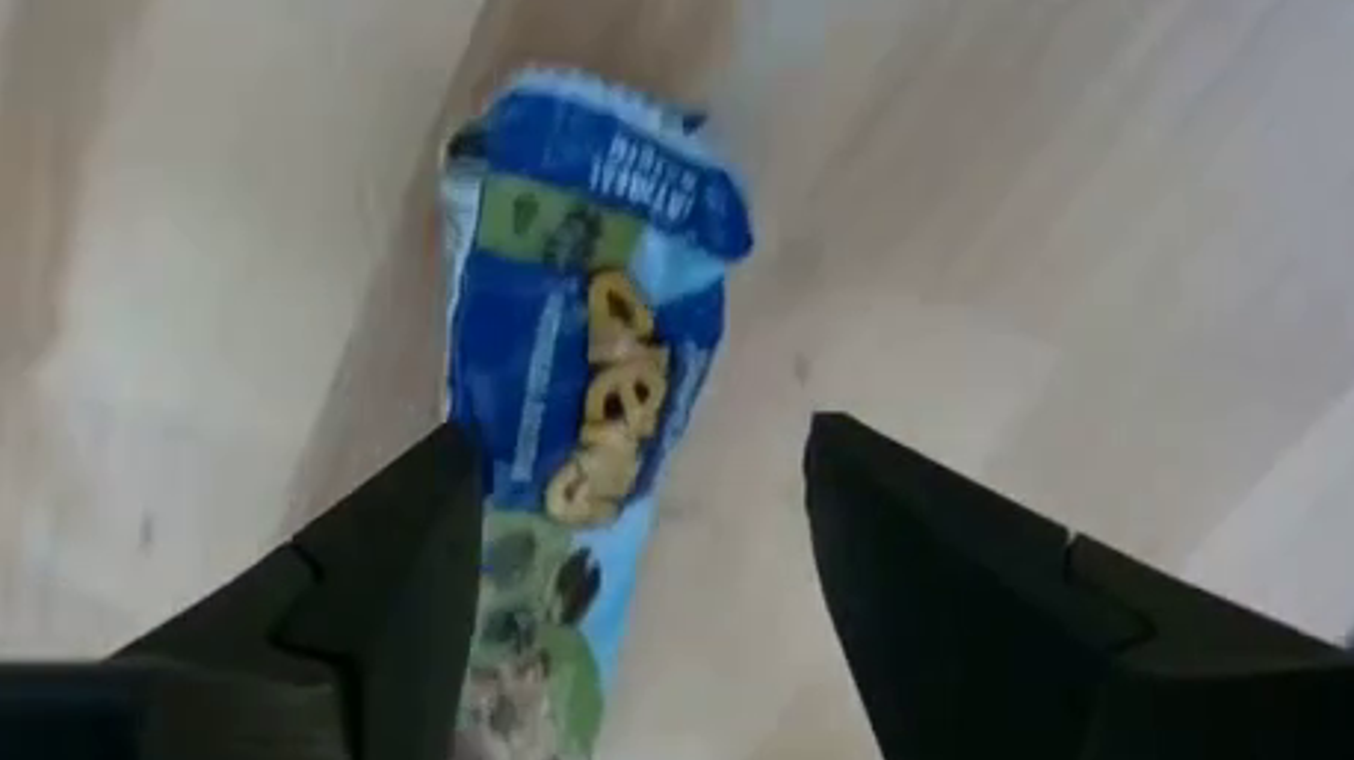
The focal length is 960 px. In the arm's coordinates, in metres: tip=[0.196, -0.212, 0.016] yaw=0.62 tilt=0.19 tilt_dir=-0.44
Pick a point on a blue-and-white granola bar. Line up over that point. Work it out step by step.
Blue-and-white granola bar: at (595, 344)
Where the gripper would land: (637, 445)
Error right in the picture ≈ -0.005 m
Error up in the picture ≈ 0.013 m
Picture right, in the arm's axes = (cos(yaw), sin(yaw)) = (cos(0.62), sin(0.62)) = (0.814, 0.581)
Picture up, in the arm's axes = (-sin(yaw), cos(yaw)) = (-0.581, 0.814)
Move = error right * picture right + error up * picture up = -0.005 * (0.814, 0.581) + 0.013 * (-0.581, 0.814) = (-0.012, 0.008) m
New position = tip + move = (0.196, -0.212) + (-0.012, 0.008) = (0.184, -0.204) m
Distance to move = sqrt((-0.012)^2 + 0.008^2) = 0.014 m
Lined up already (within 0.02 m)? 0.014 < 0.02, so yes
